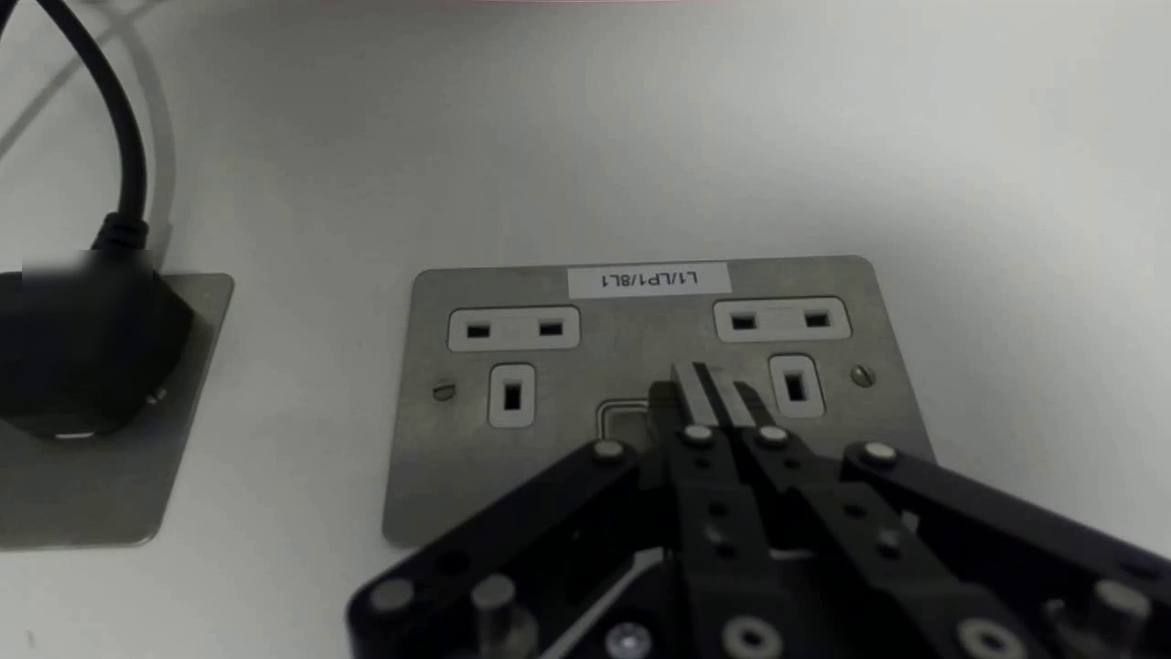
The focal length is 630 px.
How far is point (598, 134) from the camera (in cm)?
23.5
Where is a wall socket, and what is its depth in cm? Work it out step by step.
Position in the image: (631, 342)
Edge pixels: (396, 412), (892, 328)
Span in pixels = sqrt((892 - 396)**2 + (412 - 328)**2) = 503 px
Real span ~ 14.9 cm
Depth = focal length * real span / span in pixels = 630 * 14.9 / 503 = 18.7 cm
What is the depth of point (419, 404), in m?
0.180
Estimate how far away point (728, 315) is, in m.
0.193
